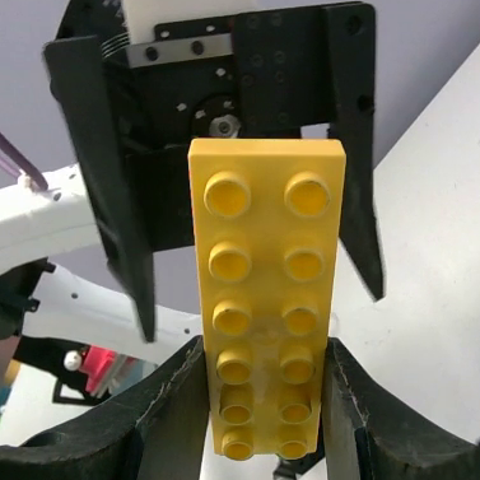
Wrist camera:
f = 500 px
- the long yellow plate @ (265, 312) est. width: 31 millimeters
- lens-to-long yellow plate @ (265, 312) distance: 121 millimeters
